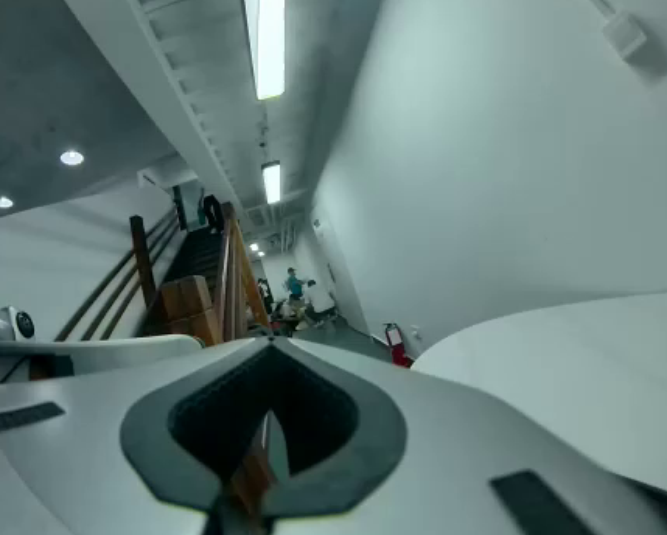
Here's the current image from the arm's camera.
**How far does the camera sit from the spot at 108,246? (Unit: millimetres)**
1923mm.

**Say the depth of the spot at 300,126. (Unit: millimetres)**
2254mm.

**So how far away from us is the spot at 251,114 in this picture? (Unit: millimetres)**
1735mm.

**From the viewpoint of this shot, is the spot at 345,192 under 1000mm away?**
No.

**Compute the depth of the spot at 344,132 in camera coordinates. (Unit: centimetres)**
179.7cm.

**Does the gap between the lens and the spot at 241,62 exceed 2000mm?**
No.

